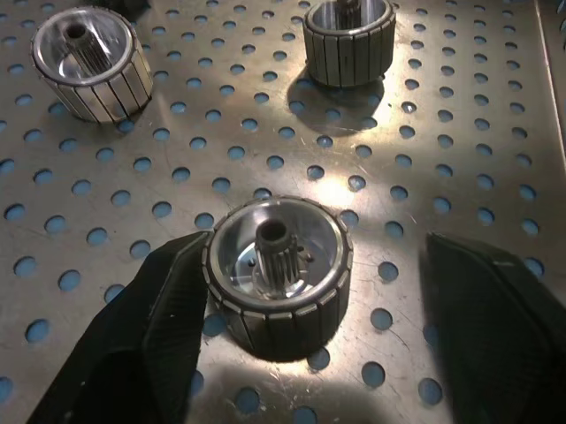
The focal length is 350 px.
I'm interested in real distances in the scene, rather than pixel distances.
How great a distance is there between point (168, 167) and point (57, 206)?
3.9 centimetres

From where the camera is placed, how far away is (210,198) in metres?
0.12

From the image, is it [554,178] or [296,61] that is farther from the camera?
[296,61]

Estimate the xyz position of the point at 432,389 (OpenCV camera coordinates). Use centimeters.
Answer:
(3.8, 4.5, 8.9)

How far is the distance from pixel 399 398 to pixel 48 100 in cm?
16.7

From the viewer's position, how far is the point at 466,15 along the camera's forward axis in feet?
0.55

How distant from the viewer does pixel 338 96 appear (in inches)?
5.64

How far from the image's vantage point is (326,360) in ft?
0.30

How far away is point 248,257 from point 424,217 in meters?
0.06

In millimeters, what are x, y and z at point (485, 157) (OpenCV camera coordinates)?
(72, -20, 126)

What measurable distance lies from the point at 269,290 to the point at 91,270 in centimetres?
5.9

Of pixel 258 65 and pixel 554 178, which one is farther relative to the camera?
pixel 258 65

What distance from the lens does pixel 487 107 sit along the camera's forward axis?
0.455ft

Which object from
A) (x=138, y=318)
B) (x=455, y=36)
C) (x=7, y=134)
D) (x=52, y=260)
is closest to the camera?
(x=138, y=318)

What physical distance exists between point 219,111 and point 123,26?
46mm

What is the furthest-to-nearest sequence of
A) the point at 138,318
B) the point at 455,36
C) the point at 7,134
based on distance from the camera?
1. the point at 455,36
2. the point at 7,134
3. the point at 138,318

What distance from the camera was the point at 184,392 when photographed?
0.08 m

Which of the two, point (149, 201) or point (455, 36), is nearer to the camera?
point (149, 201)

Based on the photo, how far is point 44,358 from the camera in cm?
9.3

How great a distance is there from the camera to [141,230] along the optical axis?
4.46 inches

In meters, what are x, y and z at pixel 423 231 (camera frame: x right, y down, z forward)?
(0.044, 0.006, 0.112)

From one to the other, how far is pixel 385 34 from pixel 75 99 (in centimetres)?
11.5

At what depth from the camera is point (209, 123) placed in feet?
0.45
